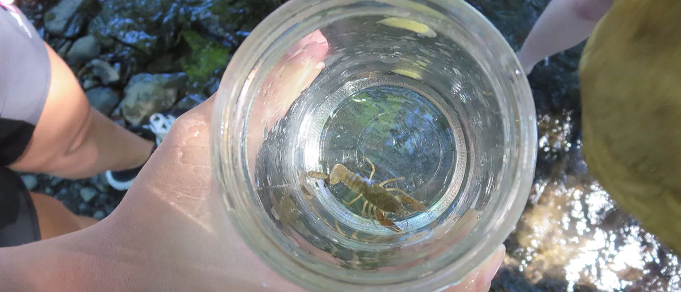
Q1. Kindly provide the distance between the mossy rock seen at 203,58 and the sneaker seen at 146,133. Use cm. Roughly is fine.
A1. Around 22 cm.

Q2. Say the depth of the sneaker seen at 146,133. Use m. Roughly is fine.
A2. It's about 1.10 m away.

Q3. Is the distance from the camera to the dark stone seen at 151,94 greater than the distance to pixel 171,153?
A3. yes

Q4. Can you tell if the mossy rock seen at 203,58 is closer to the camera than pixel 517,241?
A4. no

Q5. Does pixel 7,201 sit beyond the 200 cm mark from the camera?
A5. no

